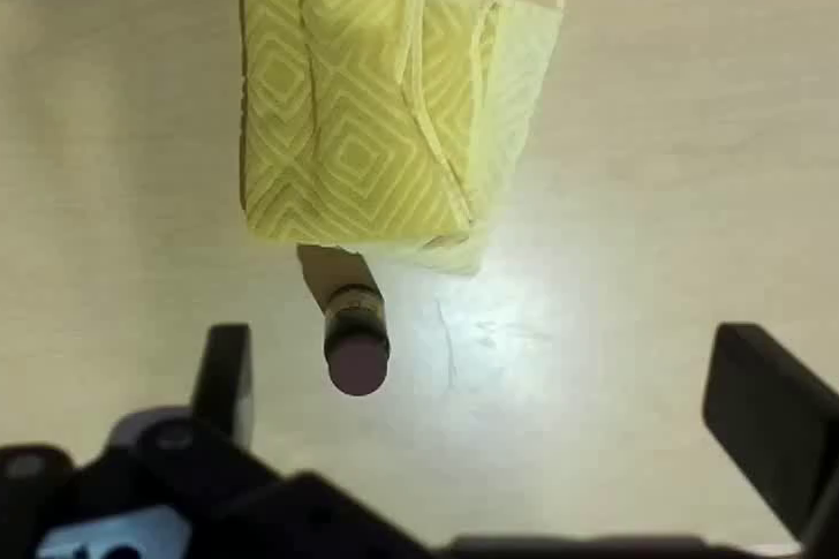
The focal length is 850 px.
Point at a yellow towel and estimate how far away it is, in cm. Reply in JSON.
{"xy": [400, 36], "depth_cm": 53.1}
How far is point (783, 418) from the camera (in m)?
0.133
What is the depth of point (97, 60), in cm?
57.8
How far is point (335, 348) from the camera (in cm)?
56.0
